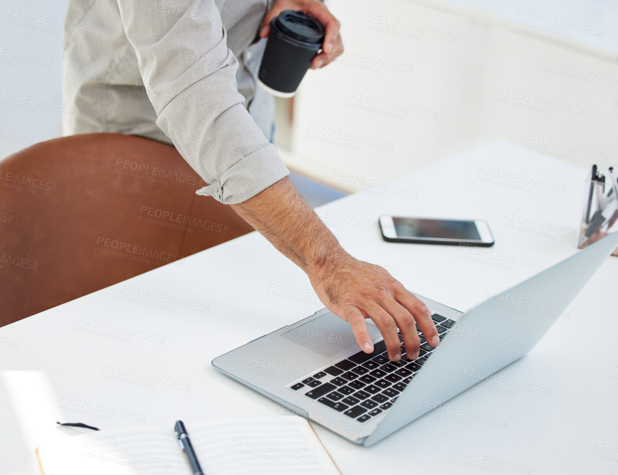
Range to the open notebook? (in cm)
82 cm

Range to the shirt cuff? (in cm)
102 cm

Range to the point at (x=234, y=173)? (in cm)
102 cm

